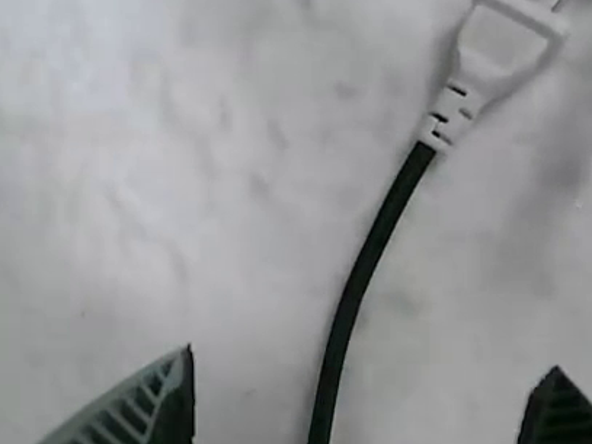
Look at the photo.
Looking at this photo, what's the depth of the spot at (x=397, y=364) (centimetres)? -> Looks like 15.2 cm.
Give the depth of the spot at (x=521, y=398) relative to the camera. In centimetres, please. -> Depth: 14.7 cm.
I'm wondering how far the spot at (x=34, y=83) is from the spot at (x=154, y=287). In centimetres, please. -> roughly 7.0 cm
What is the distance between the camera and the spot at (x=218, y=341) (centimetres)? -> 16.0 cm.
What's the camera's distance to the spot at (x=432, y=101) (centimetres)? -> The camera is 16.4 cm from the spot at (x=432, y=101).
